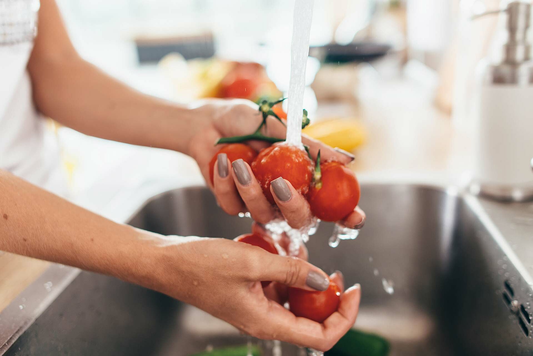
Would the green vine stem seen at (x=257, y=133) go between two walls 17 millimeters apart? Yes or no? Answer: no
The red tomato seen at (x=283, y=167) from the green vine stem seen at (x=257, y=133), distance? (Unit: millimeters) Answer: about 79 millimeters
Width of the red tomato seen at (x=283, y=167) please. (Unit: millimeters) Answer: about 48 millimeters
